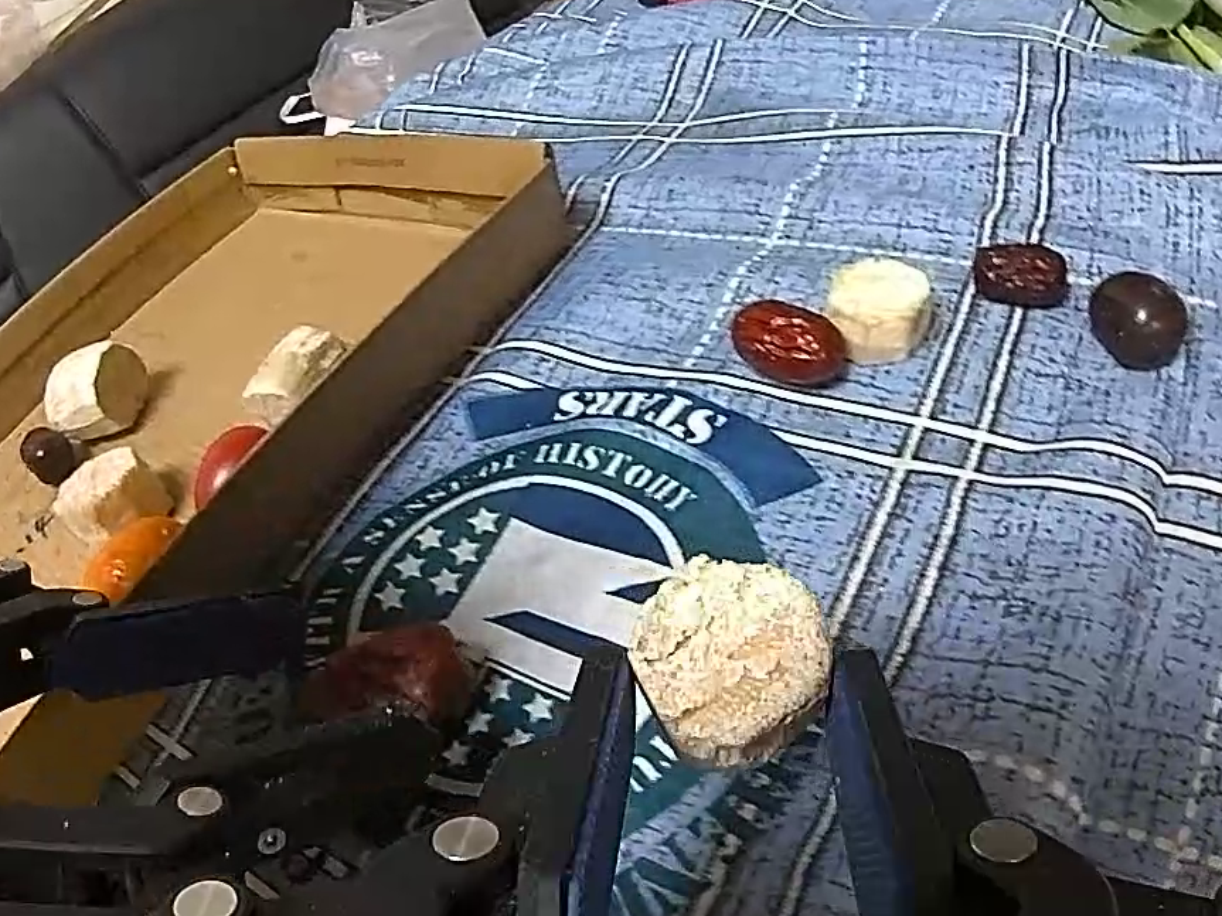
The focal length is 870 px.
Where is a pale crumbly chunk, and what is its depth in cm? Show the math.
Pixel: (731, 660)
Endpoints: (688, 561), (778, 753)
Span in pixels = sqrt((778 - 688)^2 + (753 - 561)^2) = 212 px
Real span ≈ 3.0 cm
Distance from the camera = focal length * real span / span in pixels = 870 * 3.0 / 212 = 12.3 cm
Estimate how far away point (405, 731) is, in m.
0.14
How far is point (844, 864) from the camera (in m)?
0.14
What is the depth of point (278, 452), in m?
0.20
